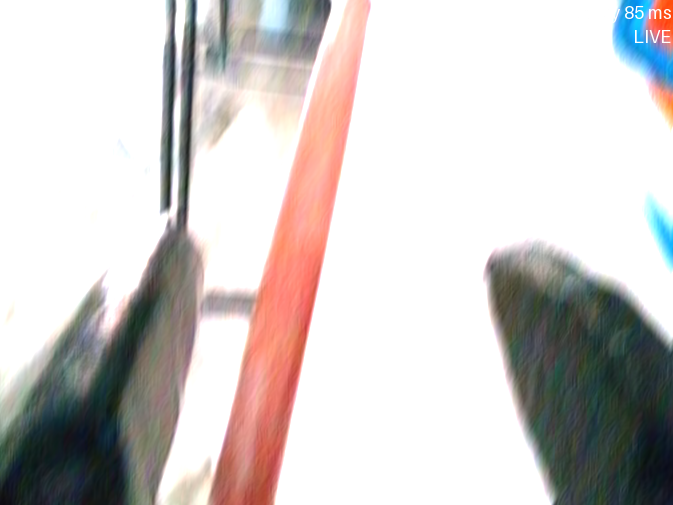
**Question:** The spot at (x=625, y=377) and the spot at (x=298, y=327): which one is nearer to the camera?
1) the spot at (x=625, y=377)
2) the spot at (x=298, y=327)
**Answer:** 1

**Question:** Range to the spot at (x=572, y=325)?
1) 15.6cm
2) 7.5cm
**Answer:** 2

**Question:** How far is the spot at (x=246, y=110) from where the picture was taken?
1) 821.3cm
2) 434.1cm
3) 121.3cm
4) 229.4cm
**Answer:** 3

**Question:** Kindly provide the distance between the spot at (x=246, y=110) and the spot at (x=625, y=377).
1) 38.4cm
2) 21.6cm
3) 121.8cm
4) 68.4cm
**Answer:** 3

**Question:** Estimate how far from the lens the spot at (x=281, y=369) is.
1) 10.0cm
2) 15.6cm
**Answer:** 1

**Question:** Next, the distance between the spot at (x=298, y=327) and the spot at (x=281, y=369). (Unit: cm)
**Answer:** 1.0cm

